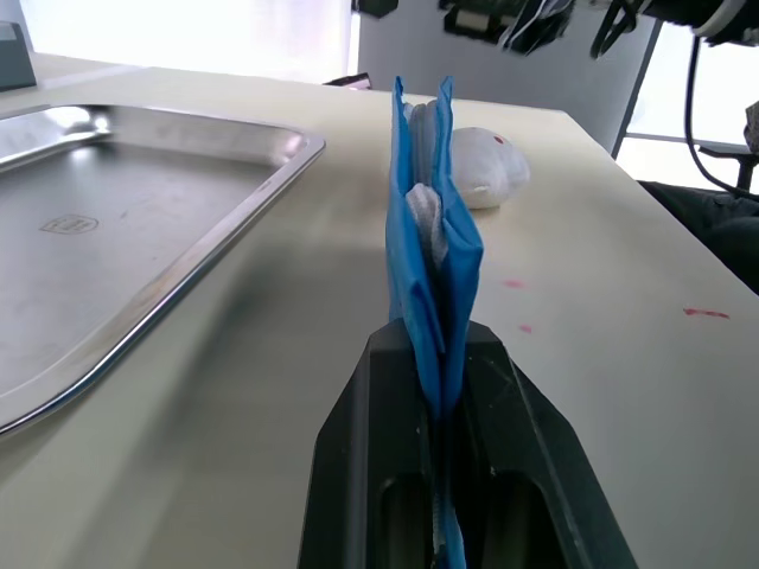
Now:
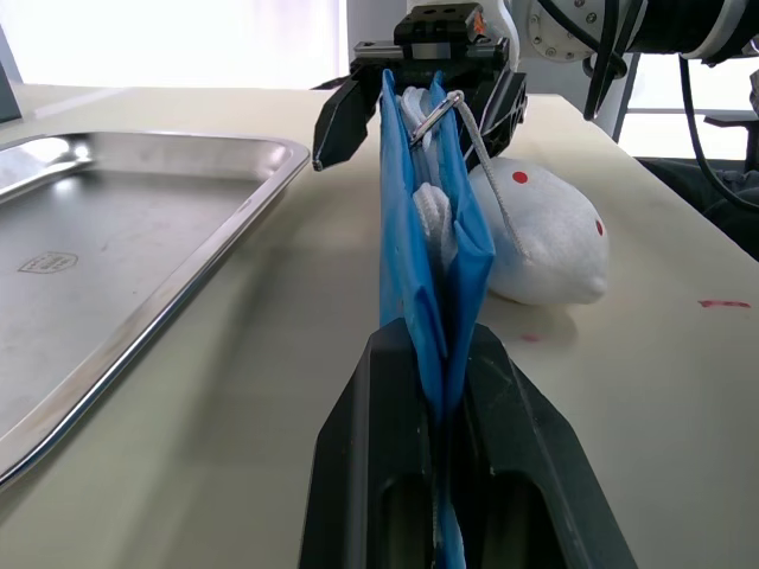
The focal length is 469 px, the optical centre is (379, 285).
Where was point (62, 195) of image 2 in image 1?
[79, 162]
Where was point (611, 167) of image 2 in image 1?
[609, 183]
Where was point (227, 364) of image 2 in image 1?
[242, 330]
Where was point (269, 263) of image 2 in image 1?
[283, 243]
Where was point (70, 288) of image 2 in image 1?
[91, 250]
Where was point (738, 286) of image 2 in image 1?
[719, 299]
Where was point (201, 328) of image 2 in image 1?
[217, 296]
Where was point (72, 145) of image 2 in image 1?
[93, 115]
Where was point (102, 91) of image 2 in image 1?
[116, 68]
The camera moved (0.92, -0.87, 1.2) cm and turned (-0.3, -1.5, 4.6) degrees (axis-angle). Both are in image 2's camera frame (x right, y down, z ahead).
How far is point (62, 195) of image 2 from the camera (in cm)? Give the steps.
Match in image 1: (79, 162)
Lens distortion: small
Without the rotation = (79, 162) rotated by (0.3, 1.5, -4.6) degrees = (87, 185)
Disparity in x = 87 - 62 = 25 px
Pixels from centre = 87 - 379 = -292 px
Depth = (focal length * move right - pixels from centre * move ahead) / disparity = (469 * 0.92 - (-292) * 1.2) / 25 = (431.48 - (-350.4)) / 25 = 781.88 / 25 = 31.3 cm
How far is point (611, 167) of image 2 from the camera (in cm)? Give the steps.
Match in image 1: (609, 183)
Lens distortion: small
Without the rotation = (609, 183) rotated by (0.3, 1.5, -4.6) degrees = (616, 160)
Disparity in y = 160 - 167 = -7 px, too small to triangulate
Depth ~ 36.6 cm
